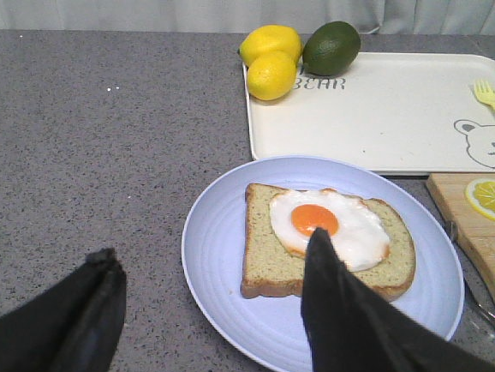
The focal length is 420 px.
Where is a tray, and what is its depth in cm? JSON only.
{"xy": [402, 113], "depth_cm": 53.7}
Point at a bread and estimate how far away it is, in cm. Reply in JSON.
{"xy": [271, 272], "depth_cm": 33.6}
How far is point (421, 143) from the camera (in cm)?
49.2
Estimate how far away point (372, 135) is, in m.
0.503
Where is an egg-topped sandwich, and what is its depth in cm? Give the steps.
Position in the image: (371, 239)
Endpoints: (246, 240), (414, 248)
Size in pixels = sqrt((414 - 246)**2 + (248 - 240)**2) = 168 px
Actual size ~ 14.1 cm
Distance from the camera = focal length * actual size / size in pixels = 420 * 14.1 / 168 = 35.2 cm
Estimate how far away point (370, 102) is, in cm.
55.5
